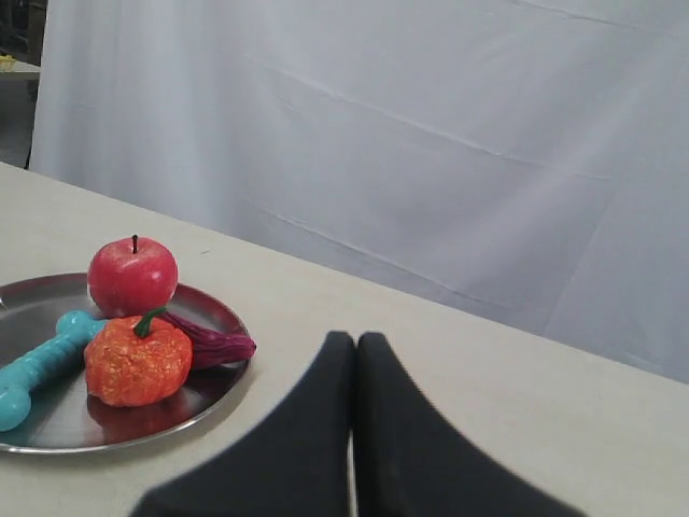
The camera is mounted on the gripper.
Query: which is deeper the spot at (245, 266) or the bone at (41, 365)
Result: The spot at (245, 266) is the more distant one.
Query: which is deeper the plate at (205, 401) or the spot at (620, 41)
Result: The spot at (620, 41) is the more distant one.
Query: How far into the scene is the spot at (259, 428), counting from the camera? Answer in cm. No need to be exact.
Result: Depth: 8 centimetres.
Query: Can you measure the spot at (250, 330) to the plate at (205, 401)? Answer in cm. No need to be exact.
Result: 13 centimetres or so.
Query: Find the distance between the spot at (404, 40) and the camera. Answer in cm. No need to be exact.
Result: That's 89 centimetres.
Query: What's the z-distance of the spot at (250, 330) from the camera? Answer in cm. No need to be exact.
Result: The depth is 56 centimetres.
